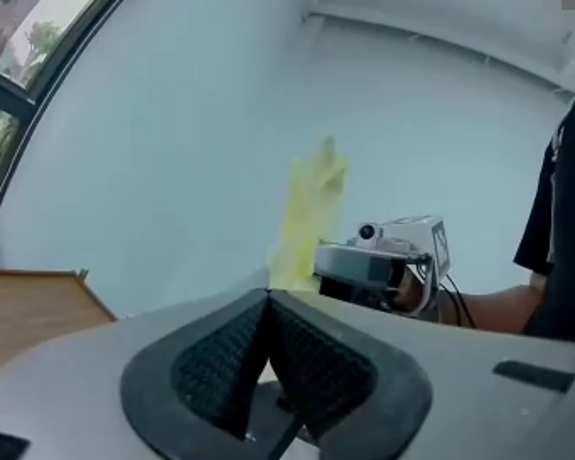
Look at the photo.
Query: Depth of pixel (164,100) from the viewer?
(1) 885 millimetres (2) 1283 millimetres
Result: 1
Query: Could you estimate how far pixel (397,83) is from the camera?
(1) 1440 millimetres (2) 6289 millimetres (3) 3010 millimetres
Result: 1
Query: How distant is pixel (36,147) from pixel (432,53)?
(1) 2300 millimetres (2) 1508 millimetres (3) 989 millimetres
Result: 1
Query: Which is the far one, pixel (36,147) or pixel (432,53)?
(1) pixel (432,53) (2) pixel (36,147)
Result: 1
Query: Can you see whether pixel (317,263) or pixel (363,194) is farther from the camera?
(1) pixel (363,194) (2) pixel (317,263)
Result: 1
